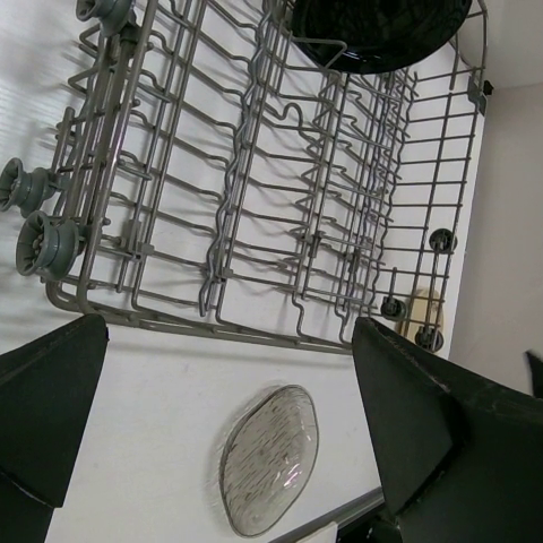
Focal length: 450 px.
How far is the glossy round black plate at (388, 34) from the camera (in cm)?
39.8
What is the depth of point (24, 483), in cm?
9.8
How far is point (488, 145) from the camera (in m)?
0.87
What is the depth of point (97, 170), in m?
0.21
